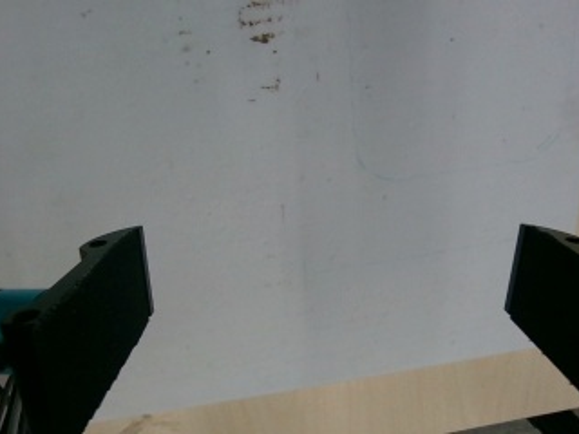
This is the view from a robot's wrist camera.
### How far into the scene is the point at (239, 373), counting from the camera? Round it. Tell me briefly.
About 0.37 m.

### How far into the scene is the point at (96, 122), counting from the camera? Round it. Tell me briefly.
About 0.28 m.

### How far into the scene is the point at (335, 147), counting from the camera? Round it. Tell me briefly.
About 0.31 m.

### How far into the scene is the point at (290, 221), counting from the camera? Round it. Tell me briefly.
About 0.33 m.

### How far into the scene is the point at (275, 203), counting from the camera? Round it. Tell me briefly.
About 0.32 m.

### How far into the scene is the point at (435, 409), counting from the camera? Round it. Tell me briefly.
About 0.45 m.

